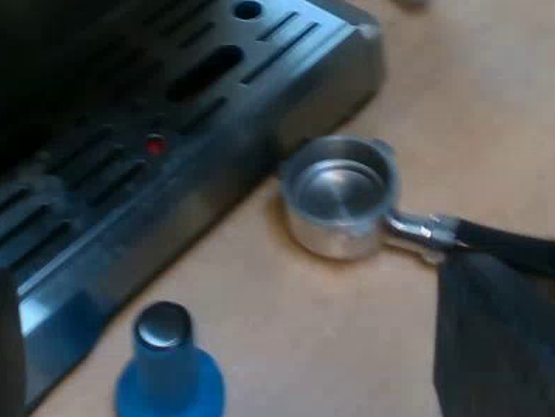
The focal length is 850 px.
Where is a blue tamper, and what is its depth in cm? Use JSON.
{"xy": [168, 397], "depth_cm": 36.4}
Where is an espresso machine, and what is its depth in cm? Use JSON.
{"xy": [24, 69], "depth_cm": 47.2}
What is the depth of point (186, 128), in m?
0.439
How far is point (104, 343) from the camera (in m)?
0.417
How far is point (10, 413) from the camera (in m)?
0.112
